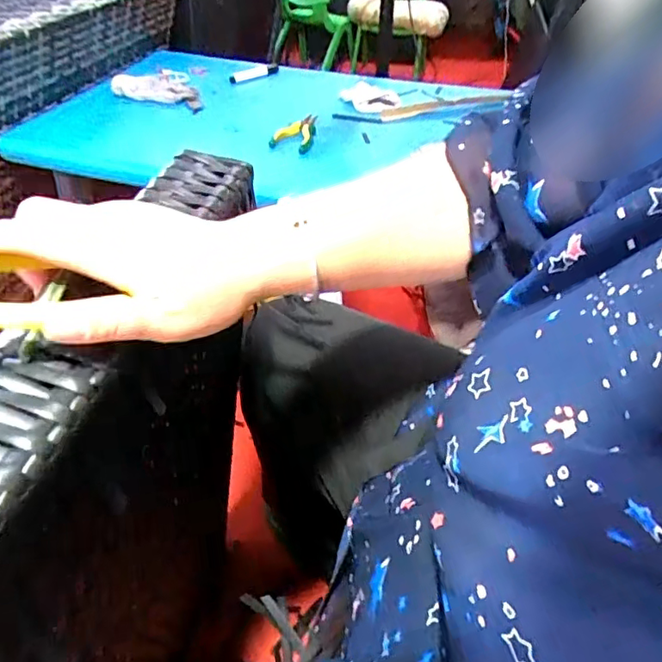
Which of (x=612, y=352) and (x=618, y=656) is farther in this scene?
(x=612, y=352)

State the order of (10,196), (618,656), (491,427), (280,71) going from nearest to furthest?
(618,656), (491,427), (10,196), (280,71)

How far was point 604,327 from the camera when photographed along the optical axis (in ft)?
0.76

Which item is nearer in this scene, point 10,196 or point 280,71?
point 10,196

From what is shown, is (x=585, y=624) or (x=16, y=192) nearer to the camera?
(x=585, y=624)

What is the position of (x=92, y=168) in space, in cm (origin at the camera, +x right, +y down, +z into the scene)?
(-40.3, -27.5, 89.9)

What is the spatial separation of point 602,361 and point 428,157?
0.21 m

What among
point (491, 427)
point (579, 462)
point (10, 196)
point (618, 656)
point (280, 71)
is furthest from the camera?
point (280, 71)

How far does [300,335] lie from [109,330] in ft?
0.99

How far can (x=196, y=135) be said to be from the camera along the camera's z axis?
1.12 meters

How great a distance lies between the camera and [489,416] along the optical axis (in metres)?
0.27

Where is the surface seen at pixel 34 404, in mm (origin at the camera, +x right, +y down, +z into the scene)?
(-138, 34, 252)

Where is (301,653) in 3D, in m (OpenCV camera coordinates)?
(-0.024, 0.263, 0.461)

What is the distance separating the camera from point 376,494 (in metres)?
0.45

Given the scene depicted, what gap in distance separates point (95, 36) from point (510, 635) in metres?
1.30

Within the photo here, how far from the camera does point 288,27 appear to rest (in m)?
2.59

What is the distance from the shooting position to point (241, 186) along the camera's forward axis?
1.418 feet

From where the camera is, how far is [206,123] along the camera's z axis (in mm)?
1119

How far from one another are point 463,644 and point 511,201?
23.8 centimetres

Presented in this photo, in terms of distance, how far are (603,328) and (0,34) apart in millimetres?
1006

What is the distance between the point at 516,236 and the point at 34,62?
3.205ft

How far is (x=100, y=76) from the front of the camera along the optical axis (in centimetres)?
117.5

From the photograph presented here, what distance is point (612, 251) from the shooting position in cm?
26.1
